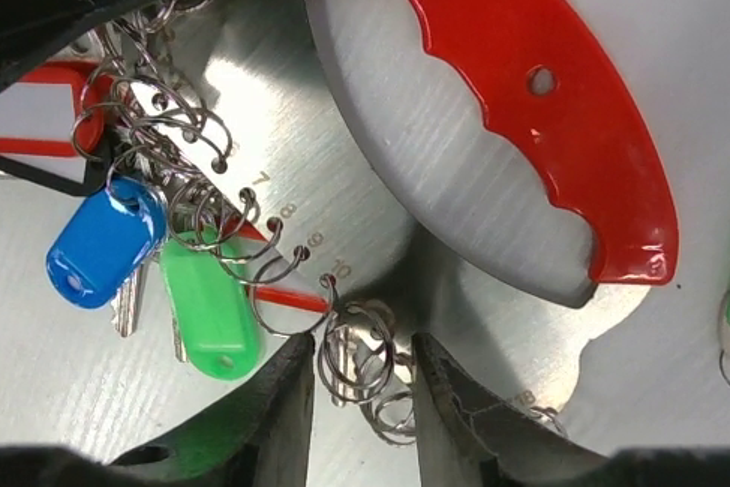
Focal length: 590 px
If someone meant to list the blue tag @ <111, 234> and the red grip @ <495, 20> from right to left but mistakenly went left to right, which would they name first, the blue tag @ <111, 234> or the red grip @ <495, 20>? the blue tag
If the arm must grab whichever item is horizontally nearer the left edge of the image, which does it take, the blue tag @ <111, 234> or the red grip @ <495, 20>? the blue tag
